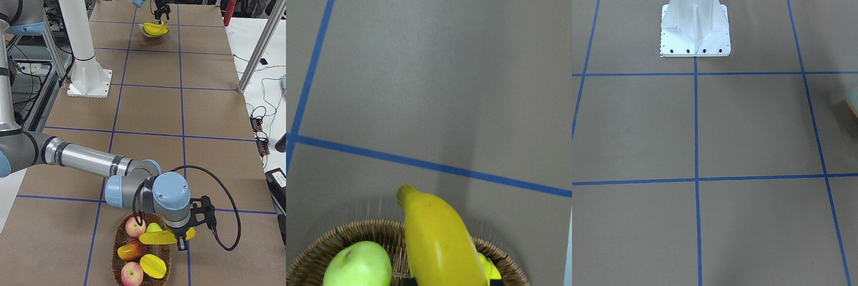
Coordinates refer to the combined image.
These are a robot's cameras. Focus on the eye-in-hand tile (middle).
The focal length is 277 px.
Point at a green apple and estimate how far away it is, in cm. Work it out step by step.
Pixel: (356, 266)
Opposite edges: (329, 264), (391, 264)
Size in the image = 391 - 329 = 62 px
Physical size ≈ 7.1 cm
Distance from the camera = focal length × physical size / size in the image = 277 × 7.1 / 62 = 31.7 cm
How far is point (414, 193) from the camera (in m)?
0.19
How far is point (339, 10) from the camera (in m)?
0.40
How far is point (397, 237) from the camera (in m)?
0.35
